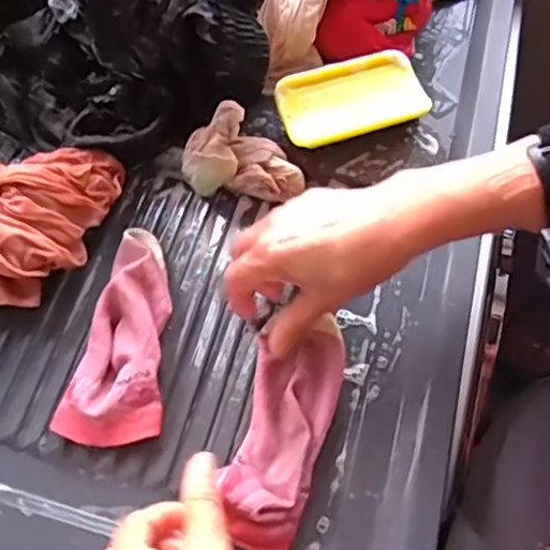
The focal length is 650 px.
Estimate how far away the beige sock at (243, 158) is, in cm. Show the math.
Edges: (217, 106), (299, 194)
Real size ≈ 9.2 cm
Size in pixels = √((299 - 217)² + (194 - 106)²) = 120 px
Depth = focal length × real size / size in pixels = 650 × 9.2 / 120 = 49.8 cm
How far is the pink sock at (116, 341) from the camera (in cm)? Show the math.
Edges: (154, 235), (74, 443)
Real size ≈ 15.5 cm
Size in pixels = √((154 - 74)² + (443 - 235)²) = 223 px
Depth = focal length × real size / size in pixels = 650 × 15.5 / 223 = 45.2 cm
